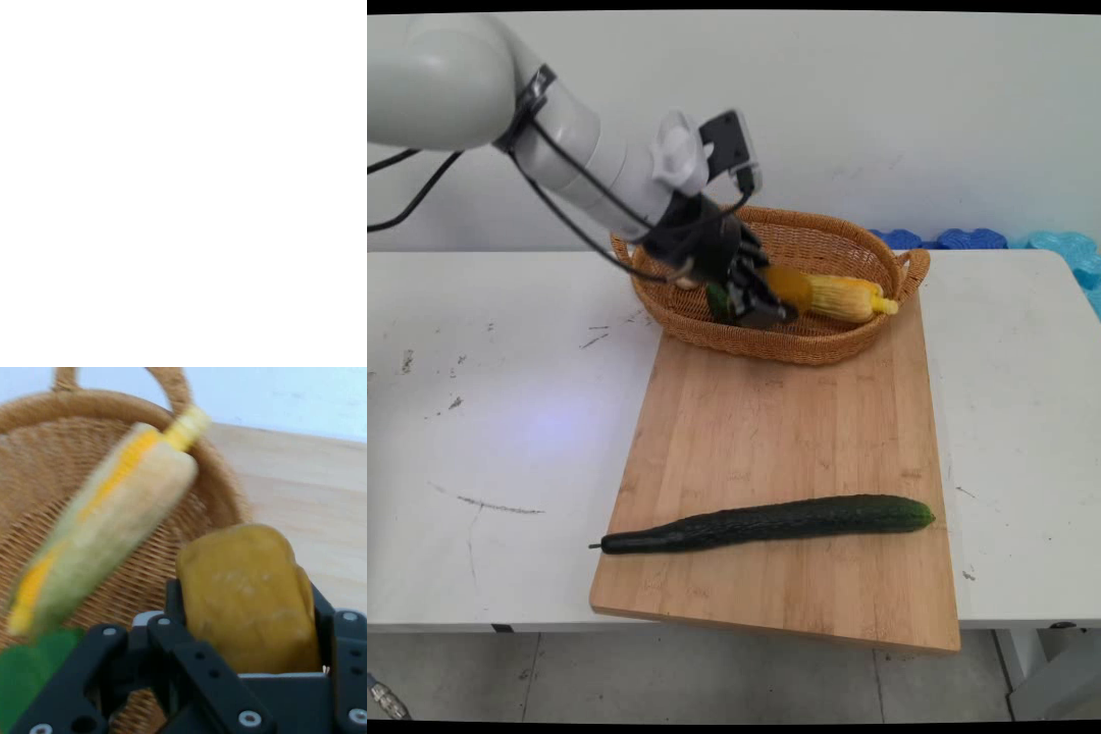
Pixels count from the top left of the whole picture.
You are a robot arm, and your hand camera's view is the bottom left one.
[request] The length of the corn at pixel 109,527 is what?
[reply] 20.4 cm
[request] Any idea how wide the corn at pixel 109,527 is?
[reply] 5.2 cm
